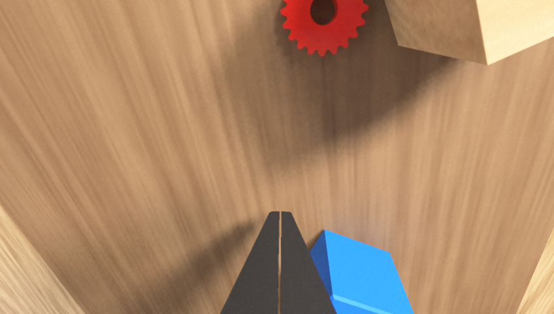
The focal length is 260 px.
farther from camera (the gear @ <324, 33> vs the spot at pixel <122, 279>) ... the spot at pixel <122, 279>
deeper of the spot at pixel <408, 292> and the cube @ <358, 277> ... the spot at pixel <408, 292>
the spot at pixel <522, 142> camera range ... 11.3cm
line length the gear @ <324, 33> to the cube @ <358, 277> ... 10.8cm
depth of the spot at pixel <390, 152> ... 12.0cm
3D dist the spot at pixel <390, 152> to the spot at pixel <513, 144> ... 5.2cm
the spot at pixel <513, 144> camera range ... 11.4cm
